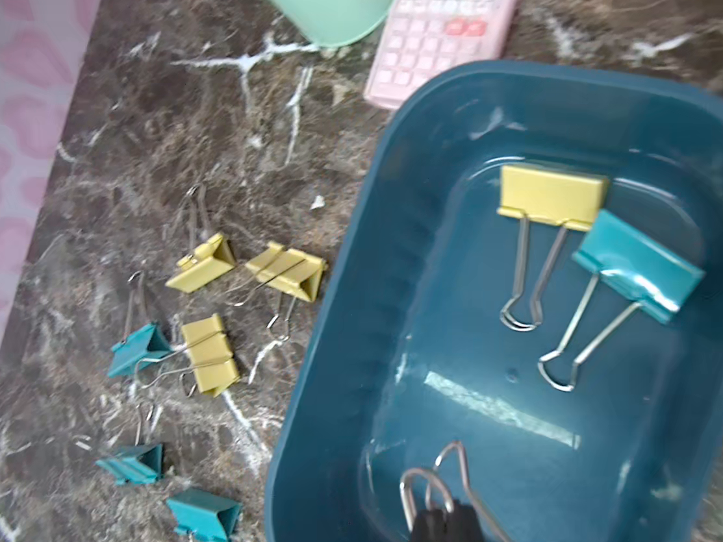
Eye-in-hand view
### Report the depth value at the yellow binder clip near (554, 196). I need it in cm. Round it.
21 centimetres

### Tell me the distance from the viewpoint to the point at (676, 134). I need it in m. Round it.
0.16 metres

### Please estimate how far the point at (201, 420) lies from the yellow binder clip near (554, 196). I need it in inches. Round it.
11 inches

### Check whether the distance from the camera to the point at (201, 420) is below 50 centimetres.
Yes

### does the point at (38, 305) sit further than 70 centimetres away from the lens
No

